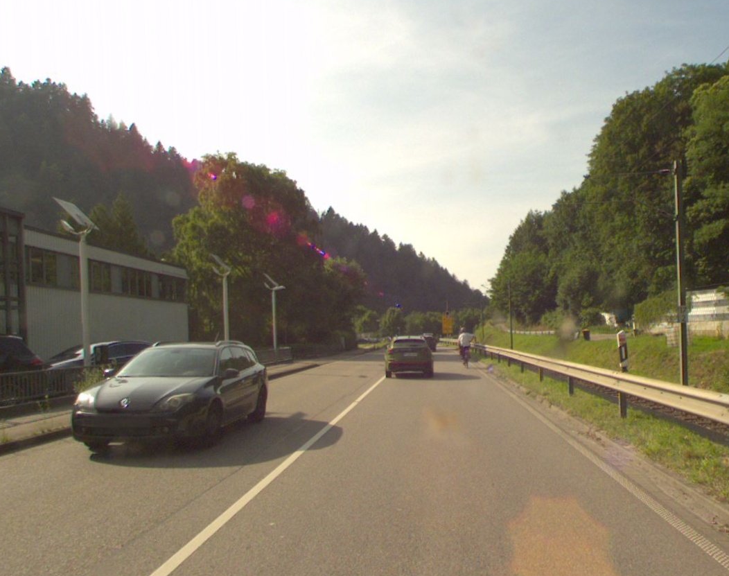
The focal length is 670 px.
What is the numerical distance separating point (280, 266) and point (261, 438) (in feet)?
134

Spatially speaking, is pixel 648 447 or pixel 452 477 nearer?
pixel 452 477

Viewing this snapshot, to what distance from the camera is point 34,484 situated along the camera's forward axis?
732 centimetres

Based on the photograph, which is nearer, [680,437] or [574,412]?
[680,437]

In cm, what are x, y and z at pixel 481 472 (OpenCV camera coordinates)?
(131, 198, 711)

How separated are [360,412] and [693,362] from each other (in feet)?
67.3

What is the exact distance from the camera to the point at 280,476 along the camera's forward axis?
7.29 meters

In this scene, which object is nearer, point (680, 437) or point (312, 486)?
point (312, 486)

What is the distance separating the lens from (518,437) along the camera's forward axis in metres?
9.65

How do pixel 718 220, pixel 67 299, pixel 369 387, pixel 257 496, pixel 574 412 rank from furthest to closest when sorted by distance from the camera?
pixel 718 220
pixel 67 299
pixel 369 387
pixel 574 412
pixel 257 496

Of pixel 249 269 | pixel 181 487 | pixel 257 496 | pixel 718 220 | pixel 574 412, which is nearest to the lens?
pixel 257 496

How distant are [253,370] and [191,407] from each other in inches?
67.0

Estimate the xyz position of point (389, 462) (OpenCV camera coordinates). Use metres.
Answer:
(0.34, 2.06, 7.90)

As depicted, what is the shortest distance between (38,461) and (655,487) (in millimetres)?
7220

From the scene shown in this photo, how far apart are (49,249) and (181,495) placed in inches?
1054

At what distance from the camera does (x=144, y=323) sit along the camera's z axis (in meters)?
39.3

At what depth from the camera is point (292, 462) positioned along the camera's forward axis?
808 cm

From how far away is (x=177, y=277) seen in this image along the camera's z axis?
146ft

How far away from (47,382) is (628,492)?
12.2 metres

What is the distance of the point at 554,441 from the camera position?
356 inches

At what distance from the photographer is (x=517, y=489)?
634 centimetres

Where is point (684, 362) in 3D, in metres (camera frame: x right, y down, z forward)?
(14.59, 3.29, 28.95)

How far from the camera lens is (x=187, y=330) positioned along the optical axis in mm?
45912
